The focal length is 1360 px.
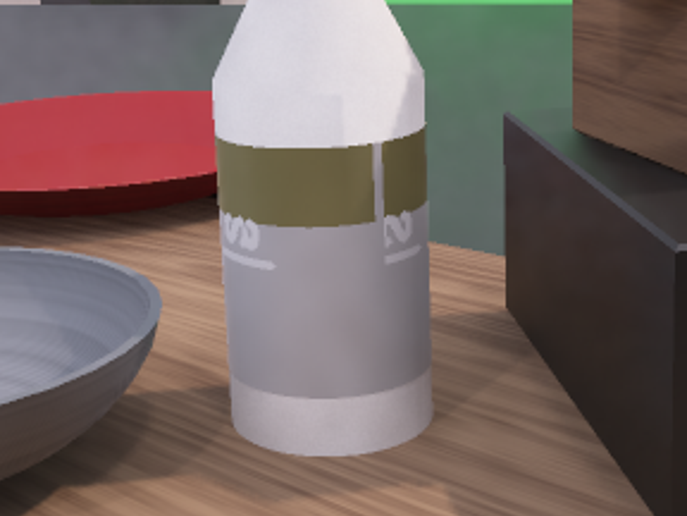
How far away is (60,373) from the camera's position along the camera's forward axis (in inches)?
14.41

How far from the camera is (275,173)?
31.5cm

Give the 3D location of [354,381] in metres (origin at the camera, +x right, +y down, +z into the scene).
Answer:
(0.002, 0.029, 0.328)

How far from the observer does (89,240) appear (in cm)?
52.8

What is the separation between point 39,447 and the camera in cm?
29.8

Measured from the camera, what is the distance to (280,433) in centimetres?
33.5

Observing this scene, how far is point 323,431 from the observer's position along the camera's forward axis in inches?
13.04

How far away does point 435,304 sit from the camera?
44.0 centimetres

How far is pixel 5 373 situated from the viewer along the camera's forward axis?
14.73 inches

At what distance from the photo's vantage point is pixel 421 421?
34.4 cm
